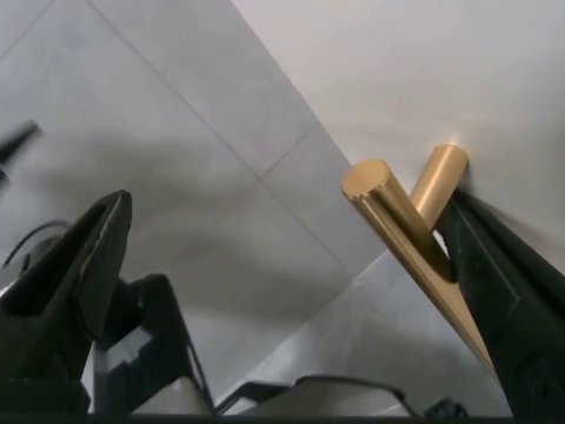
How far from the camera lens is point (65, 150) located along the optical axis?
21.99 inches

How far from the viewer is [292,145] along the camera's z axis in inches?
25.96

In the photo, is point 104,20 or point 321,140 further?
point 321,140

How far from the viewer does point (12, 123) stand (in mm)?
513

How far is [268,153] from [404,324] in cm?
43.0

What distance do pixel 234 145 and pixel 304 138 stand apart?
0.119 m

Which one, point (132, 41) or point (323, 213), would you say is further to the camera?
point (323, 213)

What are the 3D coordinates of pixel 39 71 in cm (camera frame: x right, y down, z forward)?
(-32.2, -18.7, 48.4)

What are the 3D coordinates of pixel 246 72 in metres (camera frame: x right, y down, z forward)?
(-0.053, -0.203, 0.557)

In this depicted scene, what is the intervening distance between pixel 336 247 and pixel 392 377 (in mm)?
271

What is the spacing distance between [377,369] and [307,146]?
45.1 cm

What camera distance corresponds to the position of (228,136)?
2.022 feet

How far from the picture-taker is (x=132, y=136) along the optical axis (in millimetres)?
575

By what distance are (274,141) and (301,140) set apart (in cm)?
4.8

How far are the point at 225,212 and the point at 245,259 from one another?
12.7 centimetres

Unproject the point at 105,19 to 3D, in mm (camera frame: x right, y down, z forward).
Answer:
(-224, -244, 470)

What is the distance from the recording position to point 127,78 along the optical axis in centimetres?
52.2

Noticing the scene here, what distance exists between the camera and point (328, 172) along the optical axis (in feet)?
2.361

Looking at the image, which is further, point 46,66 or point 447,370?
point 447,370

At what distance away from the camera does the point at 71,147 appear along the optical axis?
55.9cm

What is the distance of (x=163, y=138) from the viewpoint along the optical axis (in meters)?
0.591
